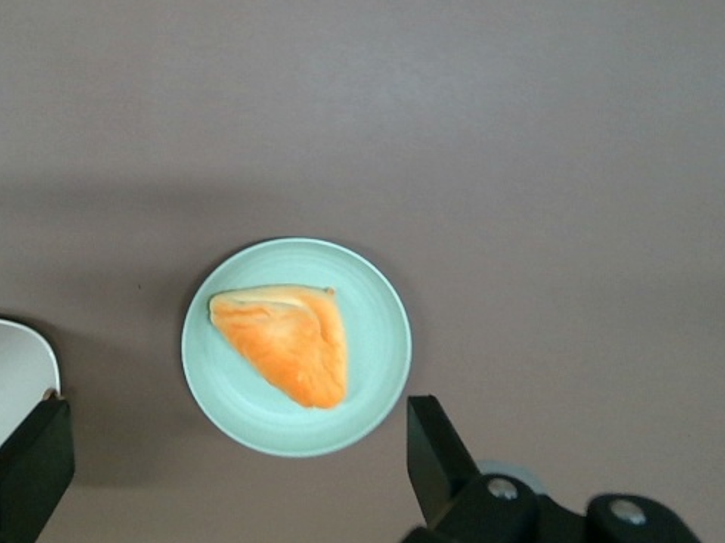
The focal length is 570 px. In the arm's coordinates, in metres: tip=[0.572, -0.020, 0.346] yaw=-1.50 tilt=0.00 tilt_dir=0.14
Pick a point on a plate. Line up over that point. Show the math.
Plate: pixel (236, 399)
Spot straight below the gripper: (272, 213)
Offset right in the picture: about -0.037 m
Offset up in the picture: about -0.171 m
Picture right, in the arm's axes = (cos(yaw), sin(yaw)) = (cos(-1.50), sin(-1.50)) = (0.071, -0.997)
Picture up, in the arm's axes = (-sin(yaw), cos(yaw)) = (0.997, 0.071)
Move = offset right * picture right + offset up * picture up = -0.037 * (0.071, -0.997) + (-0.171) * (0.997, 0.071) = (-0.173, 0.025) m
New position = tip + move = (0.572, -0.020) + (-0.173, 0.025) = (0.399, 0.005) m
Distance to move = sqrt((-0.173)^2 + 0.025^2) = 0.175 m
Lined up already (within 0.02 m)? 0.175 >= 0.02, so no
